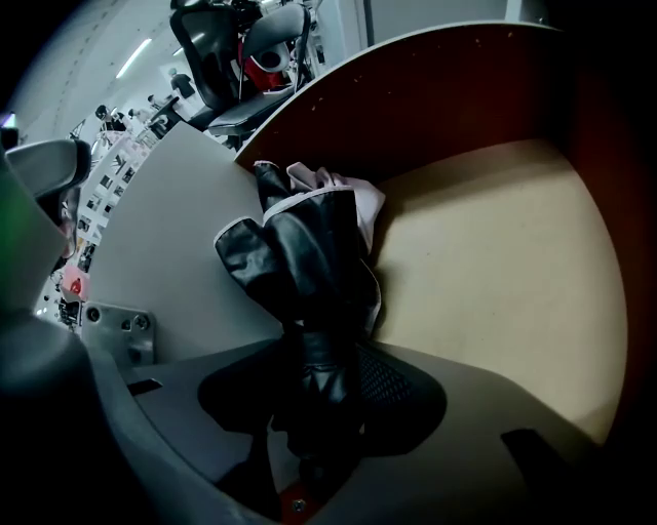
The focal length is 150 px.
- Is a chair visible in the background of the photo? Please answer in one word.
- Yes
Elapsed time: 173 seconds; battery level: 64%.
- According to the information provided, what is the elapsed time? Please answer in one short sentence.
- The elapsed time is 173 seconds.
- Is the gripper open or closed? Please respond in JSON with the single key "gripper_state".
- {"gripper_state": "closed"}
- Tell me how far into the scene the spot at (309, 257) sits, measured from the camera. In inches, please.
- About 3.3 in.
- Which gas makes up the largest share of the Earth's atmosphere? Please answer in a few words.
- Nitrogen gas
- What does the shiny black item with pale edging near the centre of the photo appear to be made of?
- It appears to be made of a flexible, leather-like fabric.
